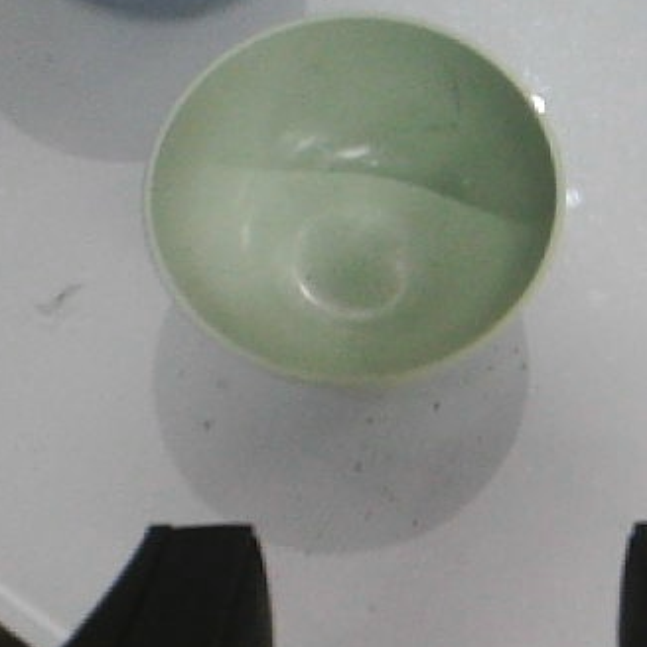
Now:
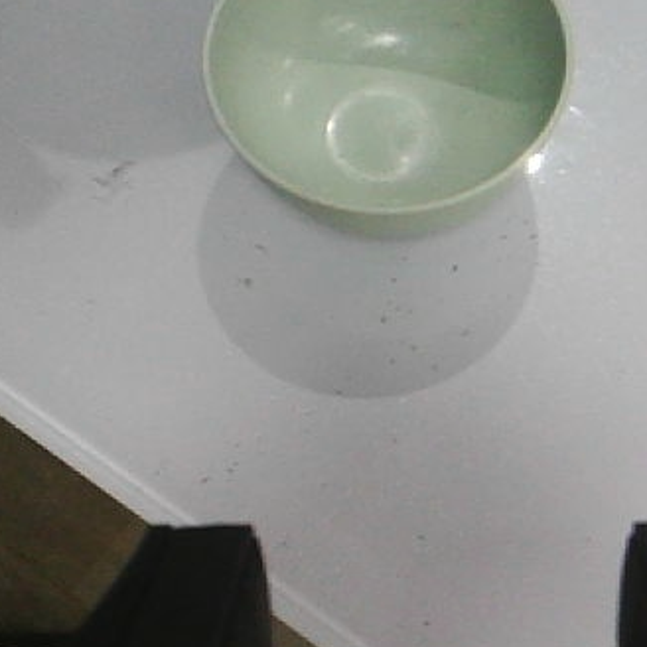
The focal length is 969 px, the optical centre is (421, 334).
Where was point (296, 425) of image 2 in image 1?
hidden
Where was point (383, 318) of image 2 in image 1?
[358, 465]
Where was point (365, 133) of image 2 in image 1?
[337, 250]
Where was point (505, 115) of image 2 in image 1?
[493, 232]
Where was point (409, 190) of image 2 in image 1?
[385, 315]
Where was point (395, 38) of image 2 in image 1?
[367, 148]
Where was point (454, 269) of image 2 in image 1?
[436, 406]
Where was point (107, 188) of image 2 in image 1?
[52, 316]
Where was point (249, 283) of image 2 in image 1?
[210, 426]
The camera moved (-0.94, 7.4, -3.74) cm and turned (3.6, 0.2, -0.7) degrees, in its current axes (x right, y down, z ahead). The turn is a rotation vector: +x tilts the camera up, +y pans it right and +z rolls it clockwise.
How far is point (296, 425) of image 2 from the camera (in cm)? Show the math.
Same point in image 1: hidden, so can't triangulate
Depth ≈ 36.1 cm
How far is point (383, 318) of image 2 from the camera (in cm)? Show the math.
Same point in image 1: (358, 465)
Lens distortion: small
Without the rotation = (358, 465) rotated by (-3.6, -0.2, 0.7) degrees = (352, 527)
Shift in y = 527 - 318 = 209 px
Pixels from centre = 527 - 334 = 193 px
Depth = (focal length · move down - pixels from centre · move ahead) / shift = (969 · 7.4 - 193 · (-3.74)) / 209 = (7170.6 - (-721.82)) / 209 = 7892.42 / 209 = 37.8 cm
